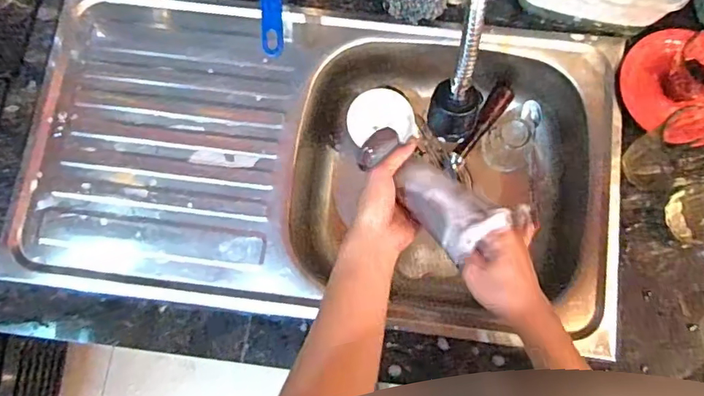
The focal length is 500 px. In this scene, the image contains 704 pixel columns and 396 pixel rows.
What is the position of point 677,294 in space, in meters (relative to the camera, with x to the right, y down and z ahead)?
(0.388, 0.114, 0.576)

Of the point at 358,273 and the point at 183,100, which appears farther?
the point at 183,100

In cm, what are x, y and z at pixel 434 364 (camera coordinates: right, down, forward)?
(9.8, 19.3, 58.6)

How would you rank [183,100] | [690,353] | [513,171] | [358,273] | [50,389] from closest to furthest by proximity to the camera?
1. [358,273]
2. [690,353]
3. [183,100]
4. [513,171]
5. [50,389]

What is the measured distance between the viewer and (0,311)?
64.7cm

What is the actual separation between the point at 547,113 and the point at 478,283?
0.343 metres

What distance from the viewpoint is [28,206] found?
66.1 cm

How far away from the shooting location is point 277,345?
0.603 metres

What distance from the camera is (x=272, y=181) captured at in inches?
25.23

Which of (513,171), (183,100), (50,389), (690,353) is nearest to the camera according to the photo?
(690,353)

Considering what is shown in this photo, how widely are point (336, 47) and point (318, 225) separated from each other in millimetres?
245

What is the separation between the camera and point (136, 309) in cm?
62.2

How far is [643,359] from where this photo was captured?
0.566 metres

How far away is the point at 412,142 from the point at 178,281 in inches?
13.14

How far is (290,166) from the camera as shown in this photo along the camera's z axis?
2.115 feet

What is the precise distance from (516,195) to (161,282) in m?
0.500

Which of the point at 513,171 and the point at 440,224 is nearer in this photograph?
the point at 440,224

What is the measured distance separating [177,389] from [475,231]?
1.455 meters

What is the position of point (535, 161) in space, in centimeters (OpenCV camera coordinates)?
(27.5, -5.4, 72.9)

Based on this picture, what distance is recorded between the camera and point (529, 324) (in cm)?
46.6

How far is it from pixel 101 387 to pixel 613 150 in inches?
59.07

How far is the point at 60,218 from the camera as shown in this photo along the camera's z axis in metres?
0.651

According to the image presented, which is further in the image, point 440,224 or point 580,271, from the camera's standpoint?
point 580,271
